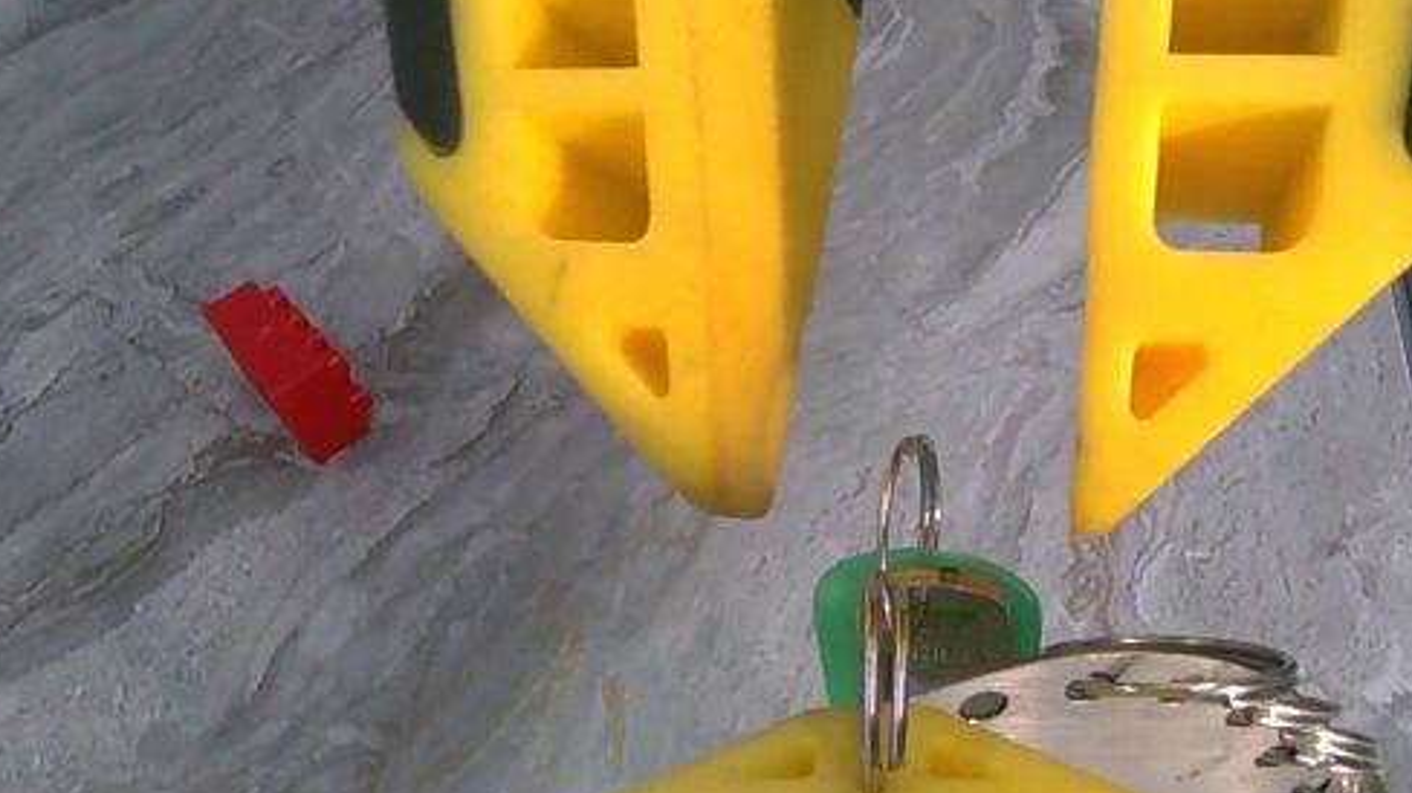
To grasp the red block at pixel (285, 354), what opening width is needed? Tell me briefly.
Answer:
Best guess: 25mm.
